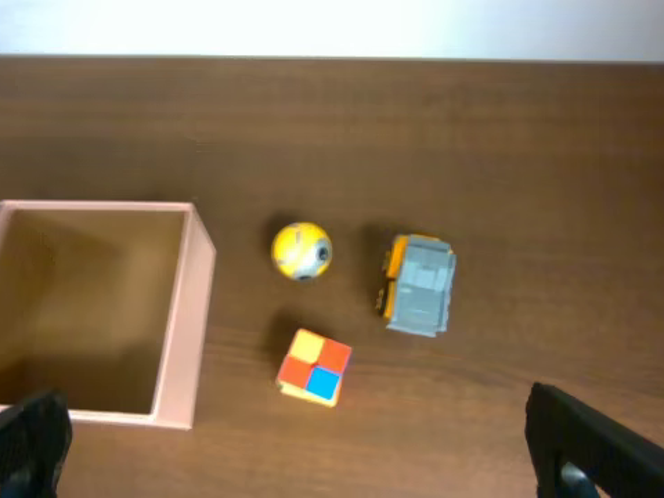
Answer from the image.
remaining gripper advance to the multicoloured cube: 0.24 meters
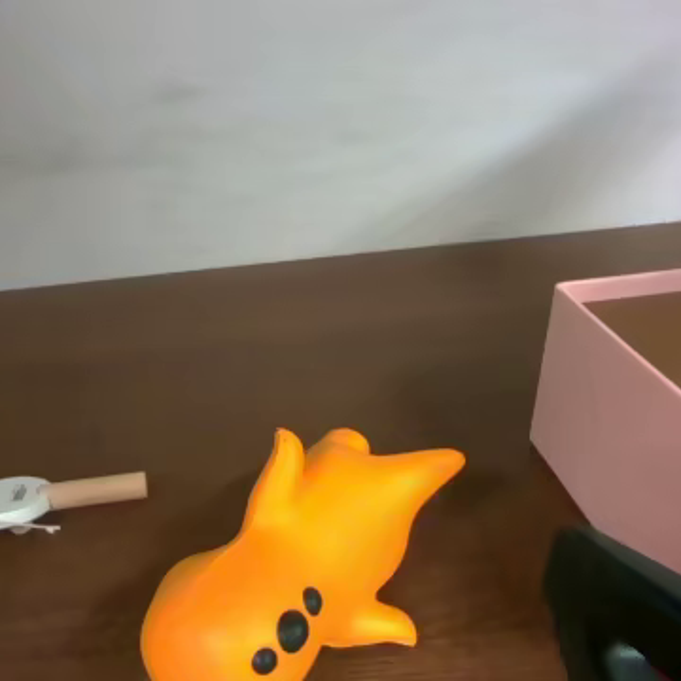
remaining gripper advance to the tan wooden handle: 0.20 meters
